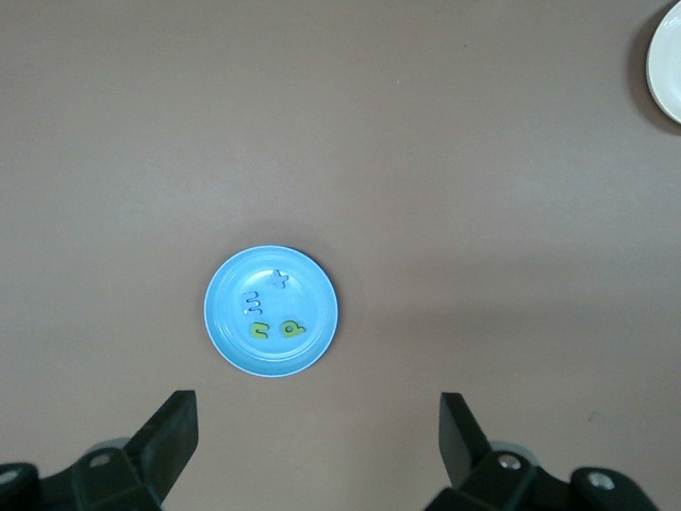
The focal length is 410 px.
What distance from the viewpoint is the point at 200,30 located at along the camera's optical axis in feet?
1.959

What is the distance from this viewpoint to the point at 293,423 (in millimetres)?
654

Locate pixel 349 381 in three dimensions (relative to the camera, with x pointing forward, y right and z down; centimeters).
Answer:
(64.6, 0.9, 19.0)

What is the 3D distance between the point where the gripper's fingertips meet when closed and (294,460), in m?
0.563

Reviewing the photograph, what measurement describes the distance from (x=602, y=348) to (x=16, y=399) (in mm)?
930

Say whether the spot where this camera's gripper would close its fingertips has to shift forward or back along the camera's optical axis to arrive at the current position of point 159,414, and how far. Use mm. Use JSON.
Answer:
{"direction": "back", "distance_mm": 34}

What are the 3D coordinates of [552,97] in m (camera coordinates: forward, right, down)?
(0.603, 0.308, -0.240)

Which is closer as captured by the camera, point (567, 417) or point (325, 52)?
point (325, 52)

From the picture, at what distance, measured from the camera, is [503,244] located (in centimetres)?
62.4

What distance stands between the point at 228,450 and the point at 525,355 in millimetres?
495

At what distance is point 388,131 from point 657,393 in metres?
0.587

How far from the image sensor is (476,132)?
60.9 centimetres

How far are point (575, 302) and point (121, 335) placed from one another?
706 mm

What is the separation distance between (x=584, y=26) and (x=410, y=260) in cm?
42.3

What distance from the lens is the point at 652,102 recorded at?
603mm

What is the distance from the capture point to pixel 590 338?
25.08 inches

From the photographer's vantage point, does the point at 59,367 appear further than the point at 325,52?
Yes

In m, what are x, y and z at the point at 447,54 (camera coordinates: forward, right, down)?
(0.599, 0.151, -0.300)

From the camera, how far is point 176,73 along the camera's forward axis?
0.603 metres

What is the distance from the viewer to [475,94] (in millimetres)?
604

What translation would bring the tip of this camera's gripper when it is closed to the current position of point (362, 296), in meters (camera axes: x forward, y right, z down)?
(0.469, 0.039, -0.007)

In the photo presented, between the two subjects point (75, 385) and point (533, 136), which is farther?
point (75, 385)

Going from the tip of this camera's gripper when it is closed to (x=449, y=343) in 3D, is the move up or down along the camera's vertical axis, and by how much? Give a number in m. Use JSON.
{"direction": "down", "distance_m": 0.067}

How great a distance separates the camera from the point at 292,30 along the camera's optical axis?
59.7cm
